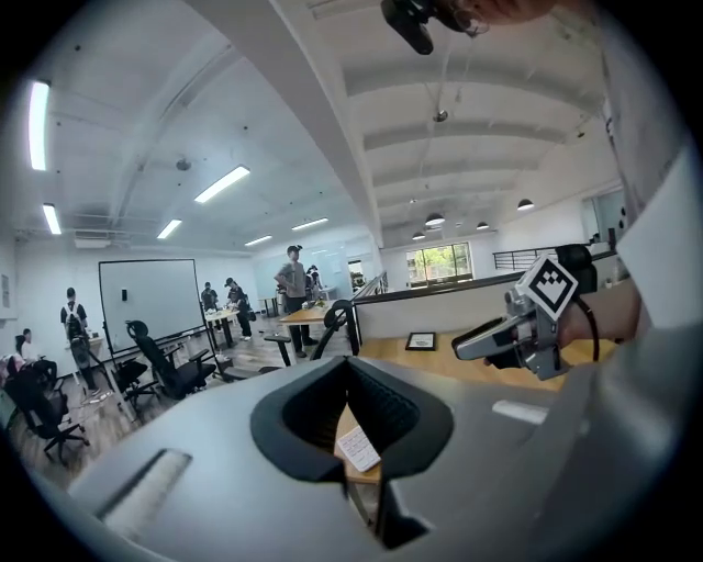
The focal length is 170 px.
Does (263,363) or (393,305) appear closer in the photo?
(393,305)

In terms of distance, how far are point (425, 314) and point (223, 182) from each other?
3136mm

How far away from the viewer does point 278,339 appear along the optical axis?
53.83 inches

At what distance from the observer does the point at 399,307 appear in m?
1.00

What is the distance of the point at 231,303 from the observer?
12.293 ft

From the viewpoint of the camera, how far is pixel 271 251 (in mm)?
6389

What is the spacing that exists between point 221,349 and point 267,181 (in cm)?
429.4

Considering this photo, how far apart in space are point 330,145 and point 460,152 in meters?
4.63

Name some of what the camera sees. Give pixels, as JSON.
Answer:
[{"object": "calculator", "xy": [359, 449]}]

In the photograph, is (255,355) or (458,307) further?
(255,355)

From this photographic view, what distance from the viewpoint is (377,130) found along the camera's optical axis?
8.895 ft

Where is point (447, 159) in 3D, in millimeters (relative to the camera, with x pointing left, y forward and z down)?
(-2838, 3721, -3479)

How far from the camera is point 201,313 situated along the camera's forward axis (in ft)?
5.93

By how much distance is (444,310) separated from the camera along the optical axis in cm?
93.1

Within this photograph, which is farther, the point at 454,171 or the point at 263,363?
the point at 454,171

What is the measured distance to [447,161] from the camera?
3821 mm

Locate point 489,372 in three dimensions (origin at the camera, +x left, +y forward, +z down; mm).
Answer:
(-545, 479, 359)

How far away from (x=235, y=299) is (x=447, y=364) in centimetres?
455.5
